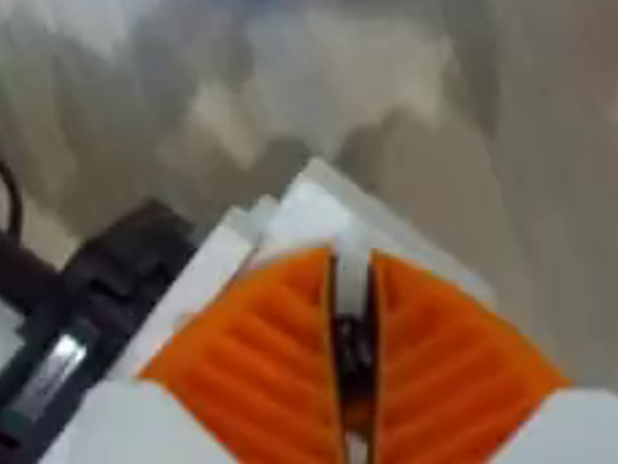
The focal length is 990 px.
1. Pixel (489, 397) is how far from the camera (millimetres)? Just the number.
162
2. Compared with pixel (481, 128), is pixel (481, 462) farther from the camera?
no
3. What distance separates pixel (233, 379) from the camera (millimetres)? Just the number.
168
